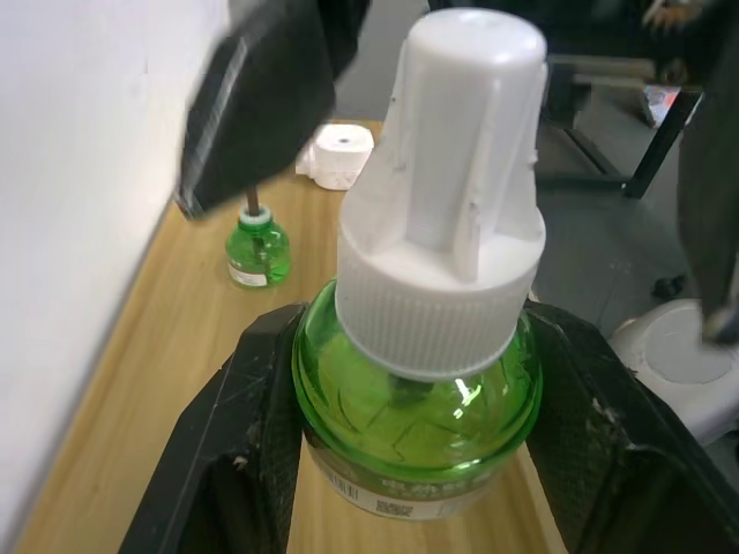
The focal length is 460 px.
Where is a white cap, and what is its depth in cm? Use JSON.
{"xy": [442, 225], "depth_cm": 5.5}
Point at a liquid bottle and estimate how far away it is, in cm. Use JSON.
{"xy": [417, 372], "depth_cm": 6.3}
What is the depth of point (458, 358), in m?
0.062
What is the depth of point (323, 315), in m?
0.073
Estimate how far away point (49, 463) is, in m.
0.240
